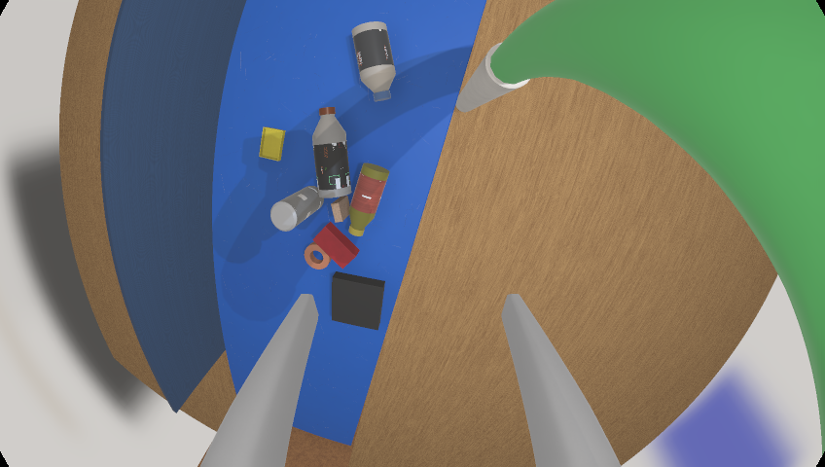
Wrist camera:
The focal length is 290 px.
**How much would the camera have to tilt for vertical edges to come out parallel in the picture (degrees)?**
68

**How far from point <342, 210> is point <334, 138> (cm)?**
13.6

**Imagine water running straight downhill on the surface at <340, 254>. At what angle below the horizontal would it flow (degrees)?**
0

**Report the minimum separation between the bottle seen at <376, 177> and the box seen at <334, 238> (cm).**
2.9

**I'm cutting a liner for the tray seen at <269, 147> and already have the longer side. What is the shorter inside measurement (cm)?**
4.7

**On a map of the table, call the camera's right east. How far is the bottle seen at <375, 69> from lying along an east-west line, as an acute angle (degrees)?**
80

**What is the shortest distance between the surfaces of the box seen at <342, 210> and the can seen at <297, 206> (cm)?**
3.6

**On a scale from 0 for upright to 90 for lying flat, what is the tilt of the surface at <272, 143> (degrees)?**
90

